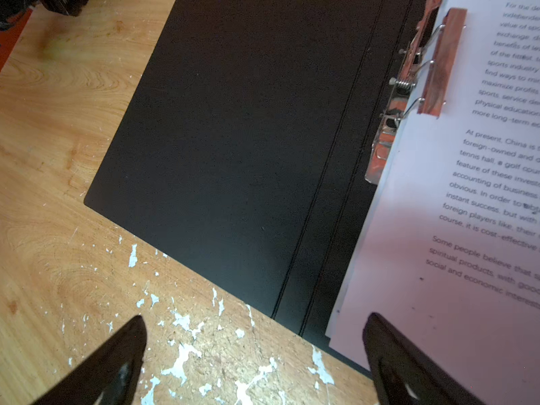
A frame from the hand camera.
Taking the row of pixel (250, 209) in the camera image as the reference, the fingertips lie below it.
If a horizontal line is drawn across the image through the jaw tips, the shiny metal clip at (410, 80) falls above it.
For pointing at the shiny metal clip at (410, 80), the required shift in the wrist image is up.
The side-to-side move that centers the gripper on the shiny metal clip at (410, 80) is 0.105 m right.
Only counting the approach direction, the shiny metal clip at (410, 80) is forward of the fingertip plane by 0.106 m.
